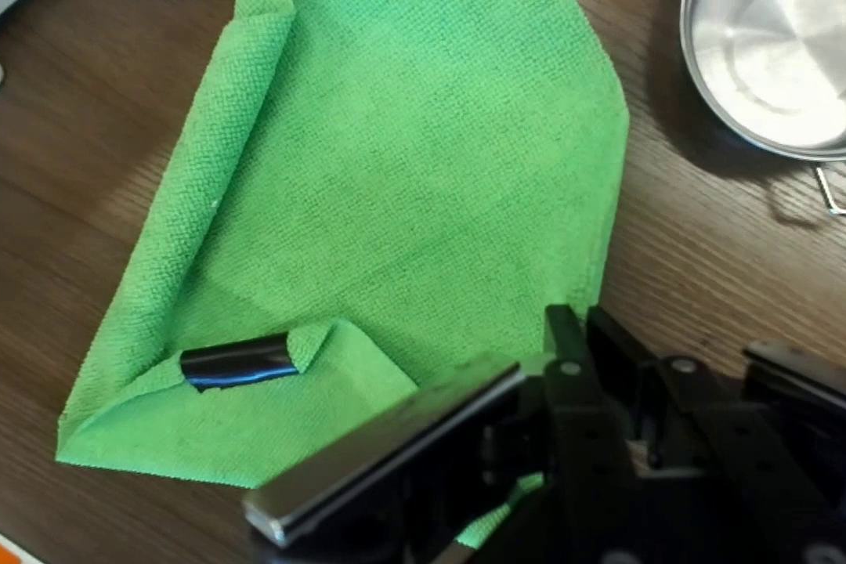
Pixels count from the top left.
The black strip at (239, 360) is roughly 1.7 cm across.
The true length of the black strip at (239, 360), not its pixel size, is 4.4 cm.
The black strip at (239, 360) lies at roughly 23.1 cm from the camera.
